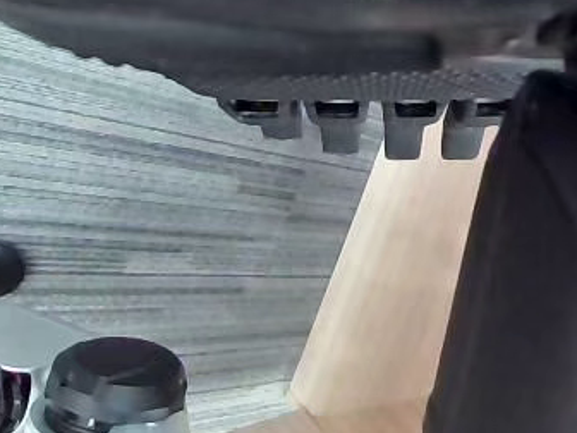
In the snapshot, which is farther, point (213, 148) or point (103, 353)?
point (213, 148)

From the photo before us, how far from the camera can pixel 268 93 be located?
0.098 metres

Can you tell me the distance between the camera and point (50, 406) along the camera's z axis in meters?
0.378

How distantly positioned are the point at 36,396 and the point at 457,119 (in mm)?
363

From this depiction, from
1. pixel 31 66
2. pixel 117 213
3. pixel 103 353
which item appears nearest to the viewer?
pixel 103 353

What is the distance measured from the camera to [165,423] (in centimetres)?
37.9

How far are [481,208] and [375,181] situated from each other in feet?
2.444

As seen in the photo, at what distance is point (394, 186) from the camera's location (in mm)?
757

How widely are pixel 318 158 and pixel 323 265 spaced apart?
0.618 ft

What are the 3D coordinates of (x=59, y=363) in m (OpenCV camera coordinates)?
(-0.146, 0.094, 0.380)

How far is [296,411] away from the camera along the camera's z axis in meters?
0.868

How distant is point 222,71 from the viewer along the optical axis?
2.95 inches

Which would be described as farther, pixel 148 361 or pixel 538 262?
pixel 148 361

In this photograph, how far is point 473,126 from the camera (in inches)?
4.80

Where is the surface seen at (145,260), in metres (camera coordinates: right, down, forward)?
(-0.174, 0.053, 0.690)

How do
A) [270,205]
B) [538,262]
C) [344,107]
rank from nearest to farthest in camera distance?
[538,262] → [344,107] → [270,205]

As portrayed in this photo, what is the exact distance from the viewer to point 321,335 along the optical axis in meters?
0.867

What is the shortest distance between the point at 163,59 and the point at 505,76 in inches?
1.93

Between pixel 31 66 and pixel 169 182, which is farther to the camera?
pixel 169 182

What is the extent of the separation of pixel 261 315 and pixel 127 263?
231 mm

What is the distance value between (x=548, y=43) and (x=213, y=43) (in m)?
0.039

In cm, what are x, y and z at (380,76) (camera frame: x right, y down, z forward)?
(1.4, -2.2, 7.7)

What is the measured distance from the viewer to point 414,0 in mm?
47
